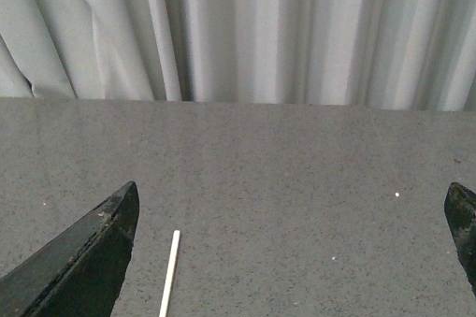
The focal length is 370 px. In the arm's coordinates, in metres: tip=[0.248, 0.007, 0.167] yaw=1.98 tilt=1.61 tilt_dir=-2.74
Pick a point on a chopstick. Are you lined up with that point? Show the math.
Chopstick: at (167, 280)
Going straight down, the gripper lands: below the image
Gap right in the image ≈ -0.102 m
Gap up in the image ≈ 0.178 m
Image right, in the arm's axes = (cos(yaw), sin(yaw)) = (cos(1.98), sin(1.98)) = (-0.398, 0.917)
Image up, in the arm's axes = (-sin(yaw), cos(yaw)) = (-0.917, -0.398)
Move = gap right × image right + gap up × image up = -0.102 × (-0.398, 0.917) + 0.178 × (-0.917, -0.398) = (-0.123, -0.164) m
Goal = tip + move = (0.248, 0.007) + (-0.123, -0.164) = (0.125, -0.157) m
Length of the move = √((-0.123)² + (-0.164)²) = 0.205 m
Lined up (within 0.02 m)? 0.205 ≥ 0.02, so no
